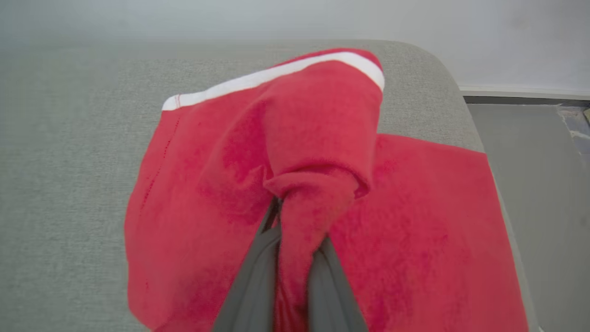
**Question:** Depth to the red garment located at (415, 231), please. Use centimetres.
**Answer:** 17.8 centimetres

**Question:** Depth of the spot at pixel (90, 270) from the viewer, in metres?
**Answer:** 0.166 metres

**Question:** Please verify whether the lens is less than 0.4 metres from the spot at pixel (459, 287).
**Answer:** Yes

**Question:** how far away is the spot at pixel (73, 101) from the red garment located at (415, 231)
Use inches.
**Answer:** 13.5 inches

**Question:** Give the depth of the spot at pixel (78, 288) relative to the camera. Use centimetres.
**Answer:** 16.2 centimetres

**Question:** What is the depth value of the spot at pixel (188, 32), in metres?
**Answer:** 0.418 metres

